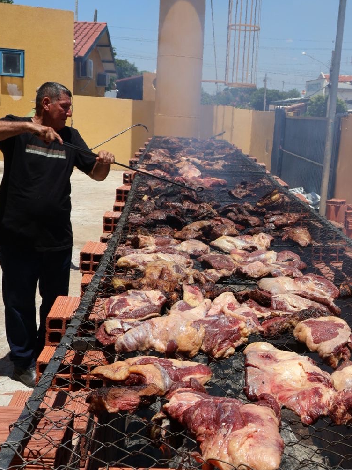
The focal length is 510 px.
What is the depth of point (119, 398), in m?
2.432
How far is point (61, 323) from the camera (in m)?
3.219
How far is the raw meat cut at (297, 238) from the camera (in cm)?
532.0
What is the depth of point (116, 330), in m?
3.020
